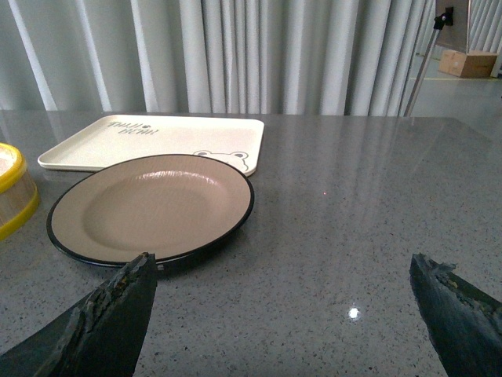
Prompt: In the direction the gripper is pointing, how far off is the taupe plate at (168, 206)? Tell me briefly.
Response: Close to 252 mm.

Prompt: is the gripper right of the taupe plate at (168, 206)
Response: yes

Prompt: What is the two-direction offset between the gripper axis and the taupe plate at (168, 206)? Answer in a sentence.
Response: Shift 113 mm left and 140 mm down.

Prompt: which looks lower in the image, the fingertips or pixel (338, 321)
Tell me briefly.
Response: In the image, pixel (338, 321) appears lower than the fingertips.

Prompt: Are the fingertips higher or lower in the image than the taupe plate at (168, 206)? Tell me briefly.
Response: In the image, the fingertips appear lower than the taupe plate at (168, 206).

